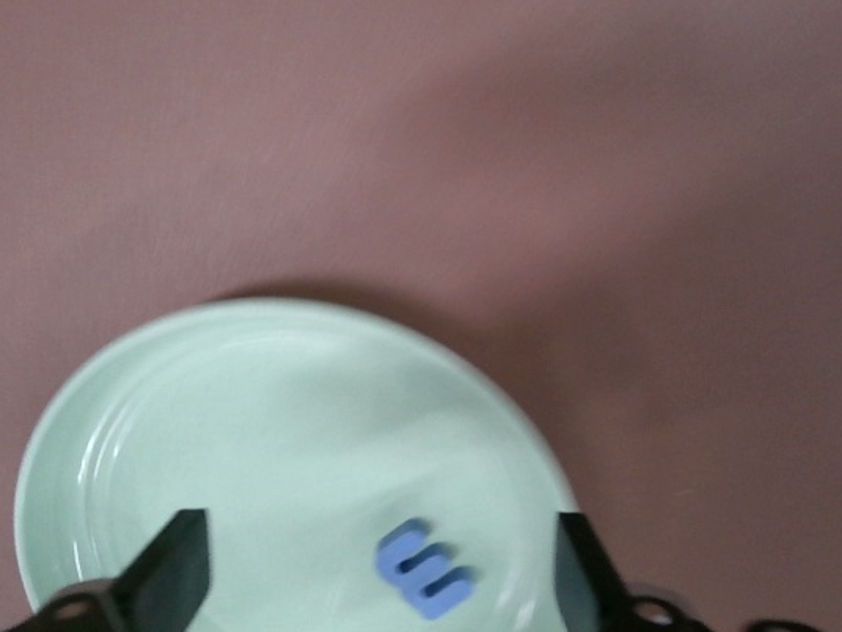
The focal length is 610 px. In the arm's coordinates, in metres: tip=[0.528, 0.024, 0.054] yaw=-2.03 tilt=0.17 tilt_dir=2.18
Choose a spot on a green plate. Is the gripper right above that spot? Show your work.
Green plate: at (146, 420)
Where the gripper would land: (403, 455)
Gap right in the picture ≈ -0.093 m
Gap up in the picture ≈ 0.012 m
Picture right, in the arm's axes = (cos(yaw), sin(yaw)) = (cos(-2.03), sin(-2.03)) = (-0.443, -0.896)
Picture up, in the arm's axes = (-sin(yaw), cos(yaw)) = (0.896, -0.443)
Move = gap right * picture right + gap up * picture up = -0.093 * (-0.443, -0.896) + 0.012 * (0.896, -0.443) = (0.052, 0.078) m
New position = tip + move = (0.528, 0.024) + (0.052, 0.078) = (0.580, 0.102) m
Length of the move = sqrt(0.052^2 + 0.078^2) = 0.094 m
Lined up (within 0.02 m)? 0.094 >= 0.02, so no
